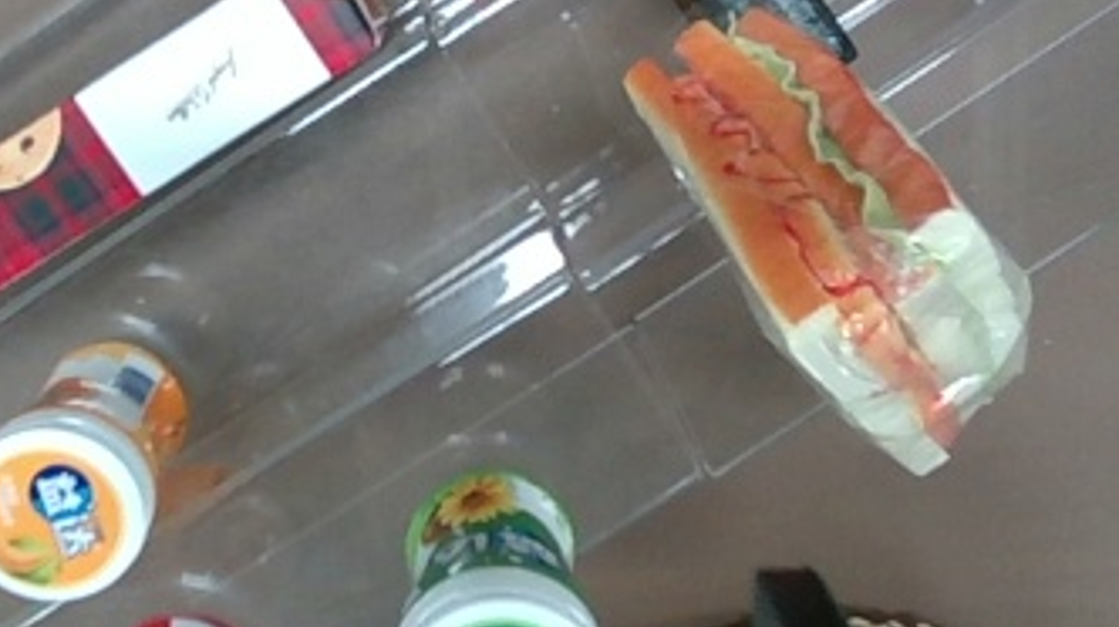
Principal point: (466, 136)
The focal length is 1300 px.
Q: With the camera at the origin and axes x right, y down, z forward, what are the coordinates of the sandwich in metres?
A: (0.082, 0.022, 0.294)
